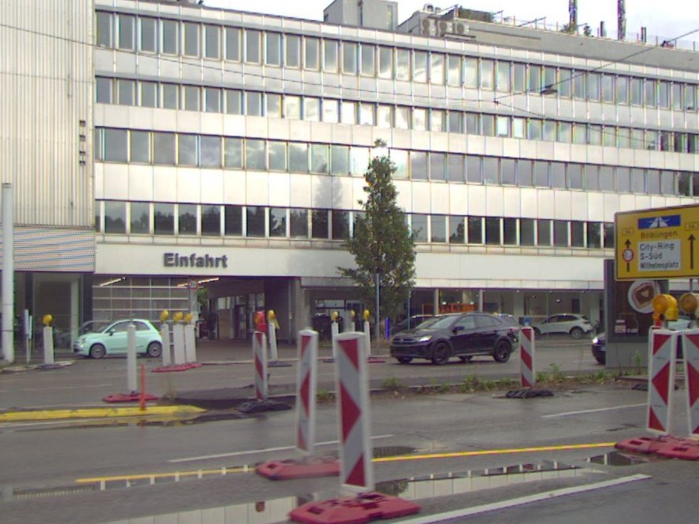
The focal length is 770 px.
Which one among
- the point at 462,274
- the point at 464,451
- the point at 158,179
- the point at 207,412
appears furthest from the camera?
the point at 462,274

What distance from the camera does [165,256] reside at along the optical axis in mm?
38268

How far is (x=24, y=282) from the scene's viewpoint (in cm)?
3010

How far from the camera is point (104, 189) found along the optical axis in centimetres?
3720

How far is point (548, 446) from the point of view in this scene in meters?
8.21

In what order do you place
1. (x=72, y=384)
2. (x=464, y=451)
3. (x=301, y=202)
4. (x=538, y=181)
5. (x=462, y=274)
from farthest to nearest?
(x=538, y=181) → (x=462, y=274) → (x=301, y=202) → (x=72, y=384) → (x=464, y=451)

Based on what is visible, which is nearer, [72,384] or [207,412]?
[207,412]

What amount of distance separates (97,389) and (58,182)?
64.6ft

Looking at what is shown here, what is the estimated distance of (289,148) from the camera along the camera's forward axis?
139ft

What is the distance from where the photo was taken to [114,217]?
137ft

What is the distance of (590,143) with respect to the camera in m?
51.1

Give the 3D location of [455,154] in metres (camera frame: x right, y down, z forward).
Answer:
(6.37, -6.34, 48.96)

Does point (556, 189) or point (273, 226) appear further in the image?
point (556, 189)

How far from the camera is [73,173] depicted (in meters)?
31.3

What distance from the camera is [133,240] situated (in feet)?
124

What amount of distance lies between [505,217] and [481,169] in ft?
11.2

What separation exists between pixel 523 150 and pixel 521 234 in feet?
38.2

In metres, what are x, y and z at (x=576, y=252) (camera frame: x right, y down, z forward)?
(13.86, -0.51, 50.10)

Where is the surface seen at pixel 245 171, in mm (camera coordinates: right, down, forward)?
(-5587, -4646, 40595)

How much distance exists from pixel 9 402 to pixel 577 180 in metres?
44.5

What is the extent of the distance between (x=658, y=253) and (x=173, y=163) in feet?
87.7

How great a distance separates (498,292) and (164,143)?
24.3 m
